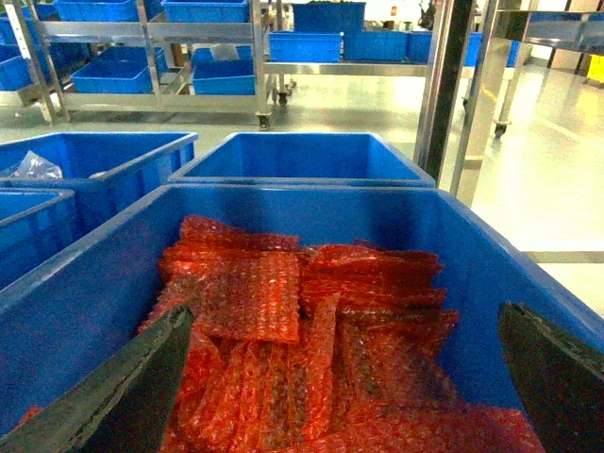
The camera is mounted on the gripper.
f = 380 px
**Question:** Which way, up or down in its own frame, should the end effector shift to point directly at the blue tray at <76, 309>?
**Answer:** Down.

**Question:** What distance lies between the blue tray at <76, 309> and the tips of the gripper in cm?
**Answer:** 25.1 centimetres.

